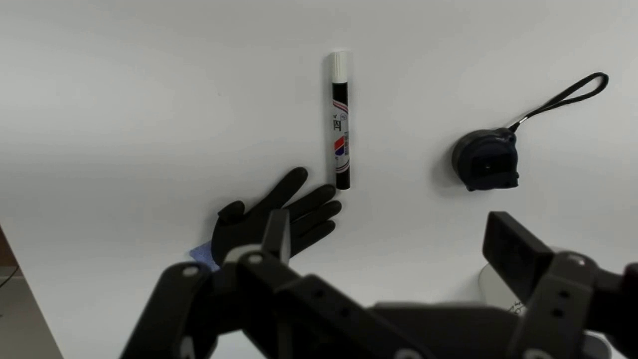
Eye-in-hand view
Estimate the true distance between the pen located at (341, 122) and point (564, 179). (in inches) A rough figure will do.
10 in
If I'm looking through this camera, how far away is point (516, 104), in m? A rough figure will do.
0.38 m
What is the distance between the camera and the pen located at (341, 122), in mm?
371 mm
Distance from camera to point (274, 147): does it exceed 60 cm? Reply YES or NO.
NO
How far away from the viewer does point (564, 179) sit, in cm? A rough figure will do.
41 cm
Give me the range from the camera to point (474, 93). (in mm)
372 mm
